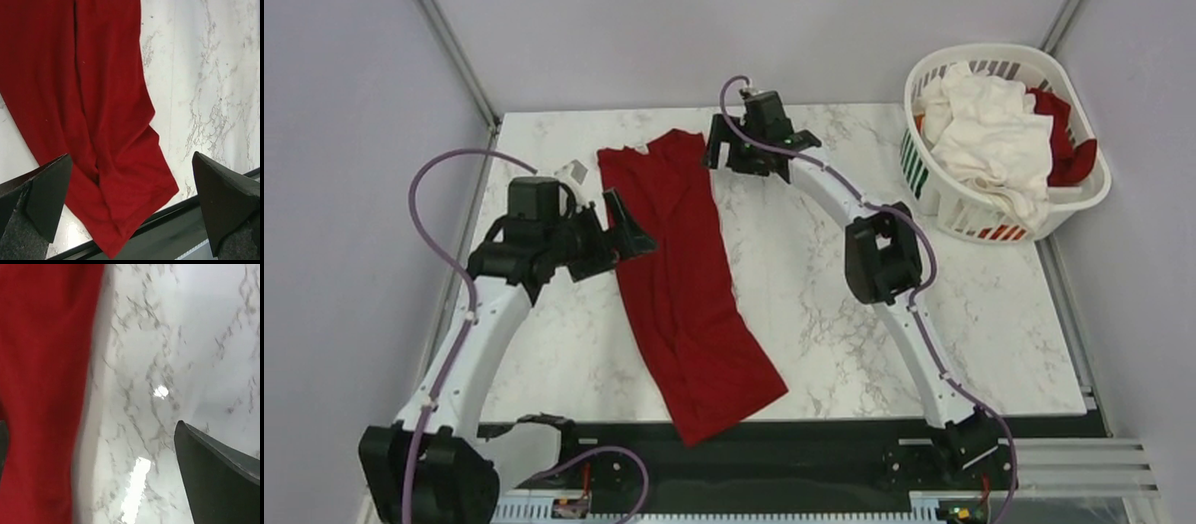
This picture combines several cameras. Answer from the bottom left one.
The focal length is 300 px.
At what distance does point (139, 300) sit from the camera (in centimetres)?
16.9

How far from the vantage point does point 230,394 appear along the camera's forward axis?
0.155 metres

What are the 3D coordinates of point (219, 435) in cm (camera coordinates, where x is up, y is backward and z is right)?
(-2.1, -15.9, 4.5)

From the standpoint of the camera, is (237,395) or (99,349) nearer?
(237,395)

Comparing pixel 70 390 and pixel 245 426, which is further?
pixel 70 390

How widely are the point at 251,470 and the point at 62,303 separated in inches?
5.04

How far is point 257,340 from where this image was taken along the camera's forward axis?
5.83 inches

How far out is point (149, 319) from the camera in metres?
0.168

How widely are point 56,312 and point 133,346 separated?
4.8 centimetres

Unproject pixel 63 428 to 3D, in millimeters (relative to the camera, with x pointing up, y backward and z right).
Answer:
(-20, -175, -39)

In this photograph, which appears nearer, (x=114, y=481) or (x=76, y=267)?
(x=76, y=267)

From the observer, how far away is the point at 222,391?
156 millimetres

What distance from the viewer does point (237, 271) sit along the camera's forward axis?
149 millimetres

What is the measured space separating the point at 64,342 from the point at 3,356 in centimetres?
4.0

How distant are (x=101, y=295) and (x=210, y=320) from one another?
0.064 metres

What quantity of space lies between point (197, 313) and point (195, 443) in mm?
69

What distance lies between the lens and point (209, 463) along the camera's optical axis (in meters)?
0.110

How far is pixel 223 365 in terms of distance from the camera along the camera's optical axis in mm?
155

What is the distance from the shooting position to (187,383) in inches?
6.41

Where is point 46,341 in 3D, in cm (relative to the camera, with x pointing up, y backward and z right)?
(3.0, -16.8, -4.8)

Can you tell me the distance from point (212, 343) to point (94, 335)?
6.9 cm
